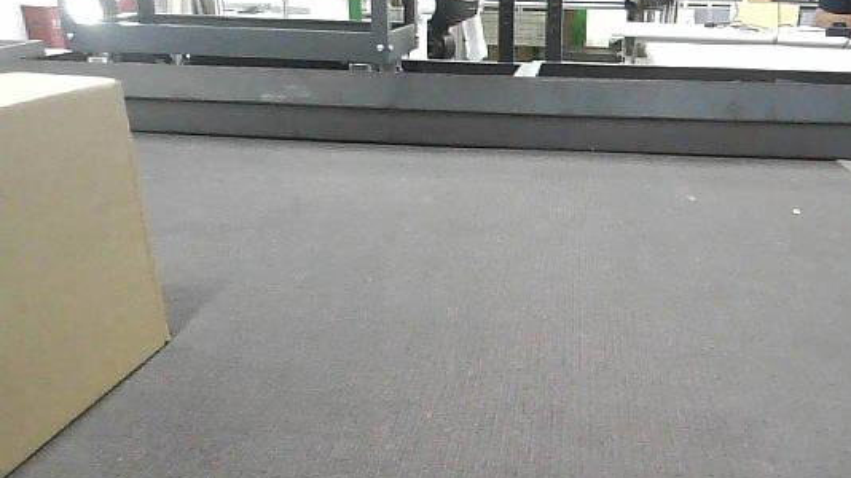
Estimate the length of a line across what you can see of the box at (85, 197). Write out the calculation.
Real size ~ 16.6 cm
Endpoints: (85, 77), (85, 410)
Apparent size = 410 - 77 = 333 px
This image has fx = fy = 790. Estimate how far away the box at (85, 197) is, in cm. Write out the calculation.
Distance = focal length * real size / apparent size = 790 * 16.6 / 333 = 39.4 cm
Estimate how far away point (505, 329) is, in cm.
49.4
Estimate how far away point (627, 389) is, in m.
0.430
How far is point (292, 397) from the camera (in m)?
0.418
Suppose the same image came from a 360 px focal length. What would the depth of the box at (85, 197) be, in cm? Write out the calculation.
Distance = focal length * real size / apparent size = 360 * 16.6 / 333 = 17.9 cm
